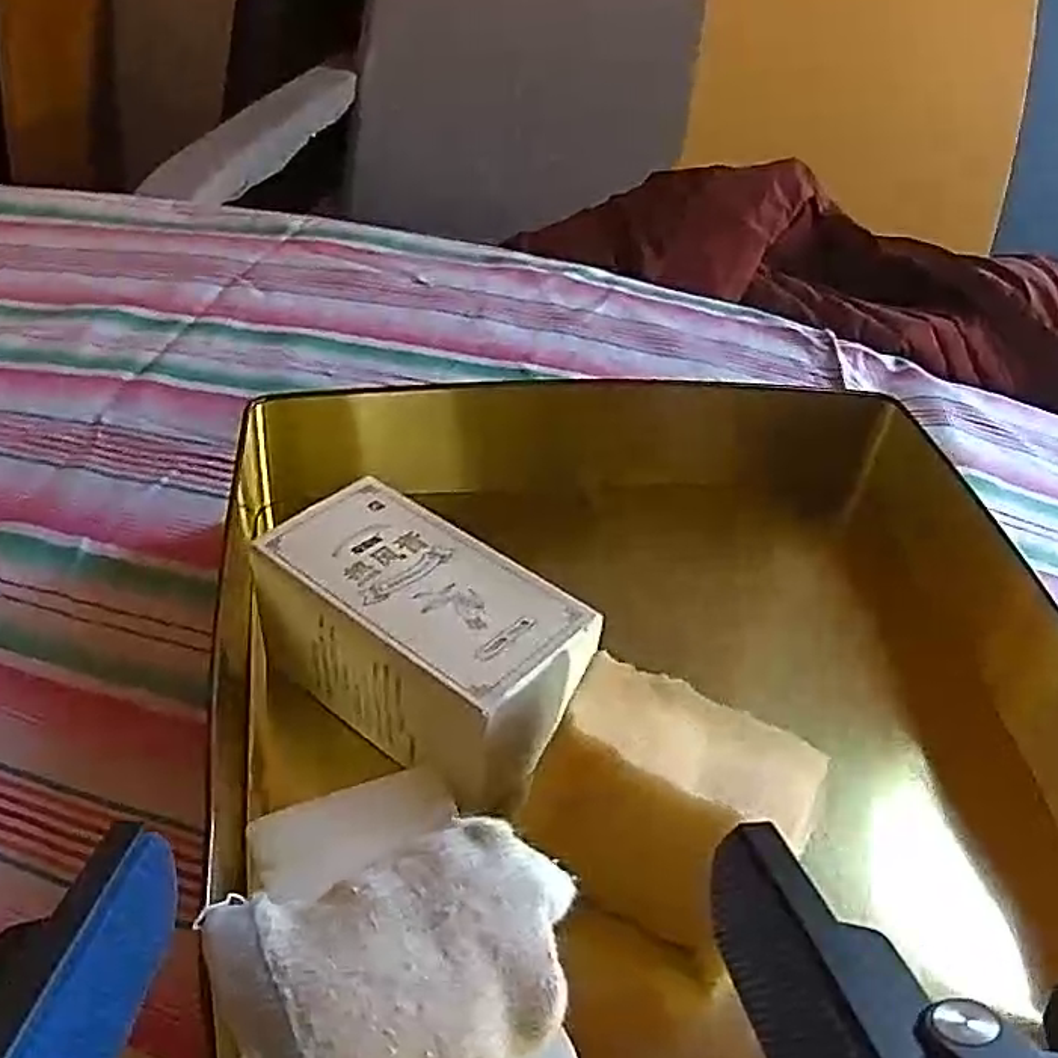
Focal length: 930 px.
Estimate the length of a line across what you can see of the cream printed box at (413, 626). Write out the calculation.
Actual size ≈ 6.9 cm
Opposite edges: (351, 730), (470, 534)
Size in the image = √((470 - 351)² + (730 - 534)²) = 229 px
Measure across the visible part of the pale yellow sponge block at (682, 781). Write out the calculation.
Actual size ≈ 6.2 cm
Opposite edges: (614, 914), (722, 706)
Size in the image = √((722 - 614)² + (914 - 706)²) = 234 px
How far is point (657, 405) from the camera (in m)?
0.36
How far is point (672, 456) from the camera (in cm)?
37.6
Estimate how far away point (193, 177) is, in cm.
69.4
